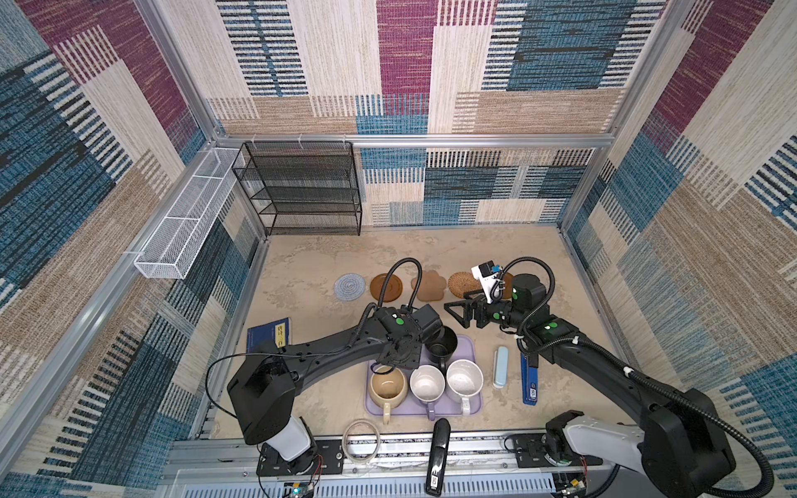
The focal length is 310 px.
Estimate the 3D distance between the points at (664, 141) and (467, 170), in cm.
52.2
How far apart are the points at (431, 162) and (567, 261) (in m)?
0.60
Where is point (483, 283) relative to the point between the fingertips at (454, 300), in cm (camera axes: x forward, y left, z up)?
-7.9, -5.3, 4.9
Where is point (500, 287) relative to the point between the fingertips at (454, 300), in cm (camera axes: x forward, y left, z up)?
-8.7, -9.0, 4.1
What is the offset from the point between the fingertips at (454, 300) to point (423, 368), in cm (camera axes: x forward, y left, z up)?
-0.7, 8.0, -17.2
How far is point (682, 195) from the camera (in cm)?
73.6
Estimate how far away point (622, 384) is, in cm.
47.8
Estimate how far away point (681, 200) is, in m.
0.74
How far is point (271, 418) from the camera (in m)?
0.43
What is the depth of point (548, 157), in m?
1.04
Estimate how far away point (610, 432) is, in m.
0.55
